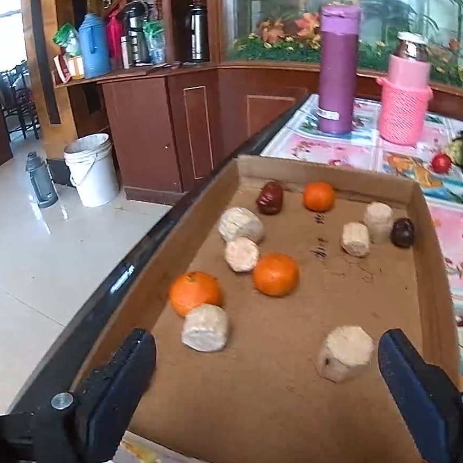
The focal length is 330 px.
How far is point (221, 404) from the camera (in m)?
0.178
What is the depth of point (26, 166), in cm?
161.2
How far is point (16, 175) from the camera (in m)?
2.253
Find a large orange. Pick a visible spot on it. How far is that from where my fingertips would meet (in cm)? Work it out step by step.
Where the fingertips would meet: at (267, 327), depth ≈ 13.1 cm
Large orange: at (194, 288), depth ≈ 21.5 cm
Ahead = object depth − fingertip depth = 21.5 − 13.1 = 8.4 cm
Right of the fingertips ≈ -5.0 cm
Down from the fingertips ≈ -0.3 cm
Distance = √(ahead² + right² + down²) = √(8.4² + (-5.0)² + (-0.3)²) = 9.8 cm
